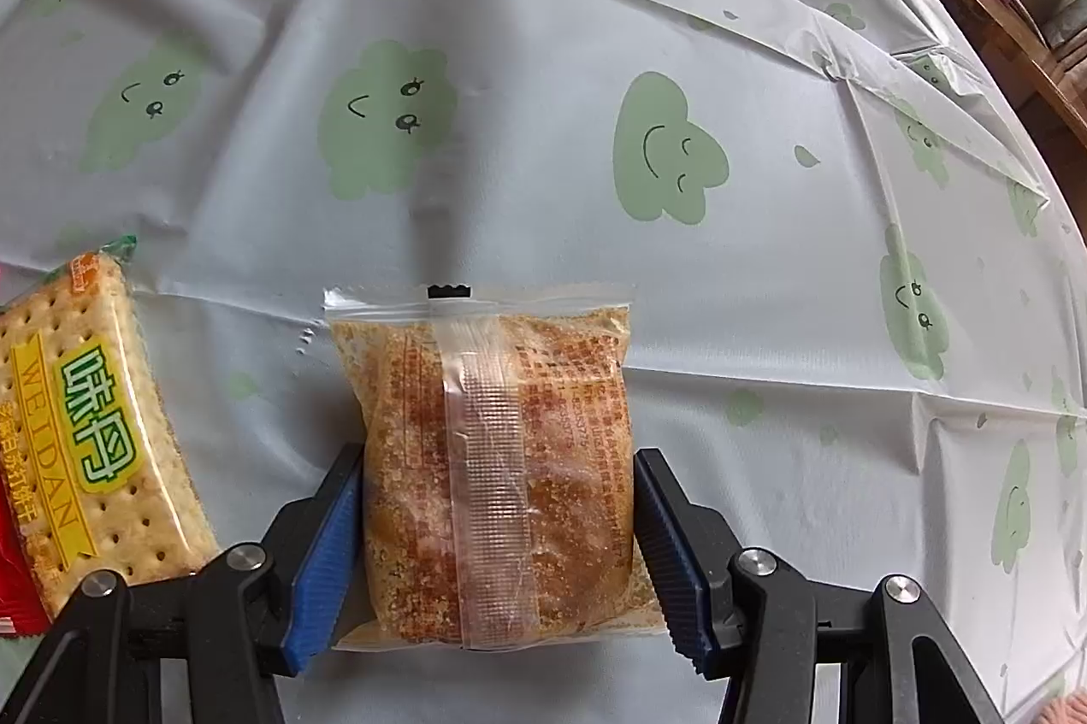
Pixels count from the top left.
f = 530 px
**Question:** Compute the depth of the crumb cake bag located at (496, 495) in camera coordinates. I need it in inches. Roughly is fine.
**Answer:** 4 inches

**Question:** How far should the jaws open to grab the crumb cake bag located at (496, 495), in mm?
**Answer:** 55 millimeters

